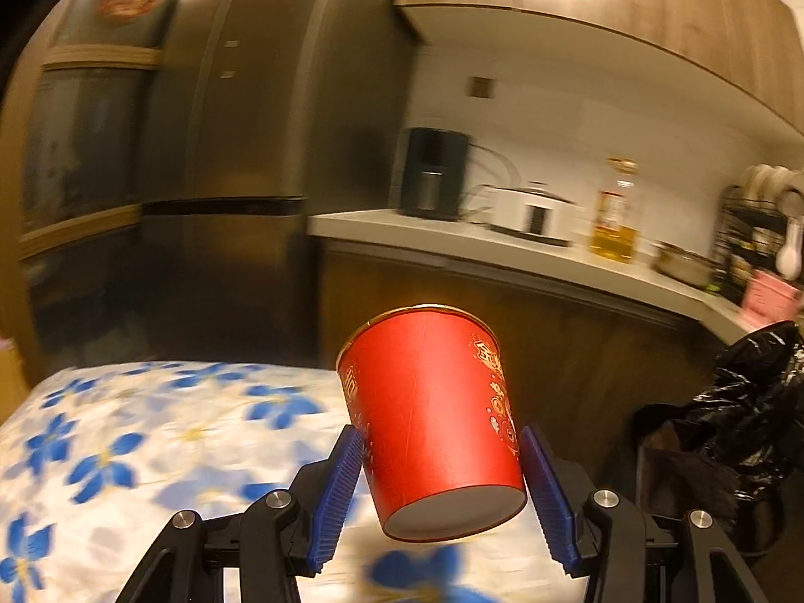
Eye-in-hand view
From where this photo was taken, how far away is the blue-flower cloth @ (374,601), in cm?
17.8
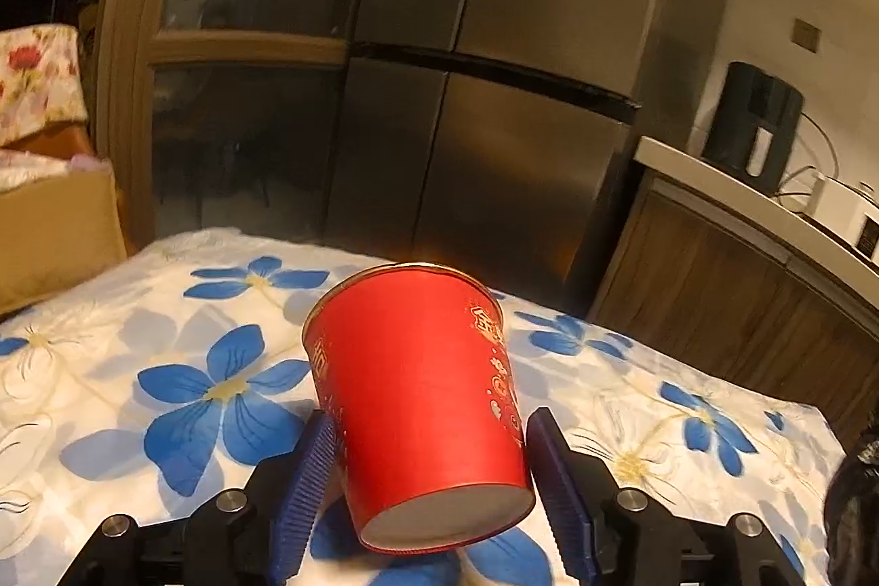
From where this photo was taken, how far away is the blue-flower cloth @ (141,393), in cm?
16.4
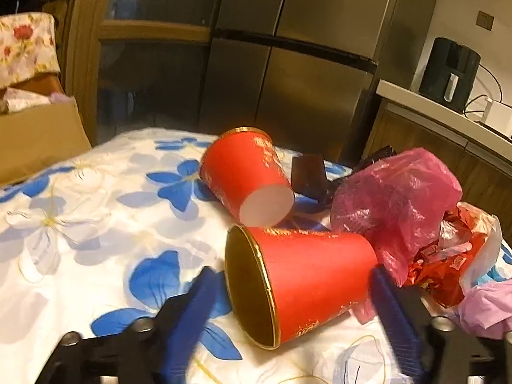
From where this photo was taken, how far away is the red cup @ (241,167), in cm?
22.4
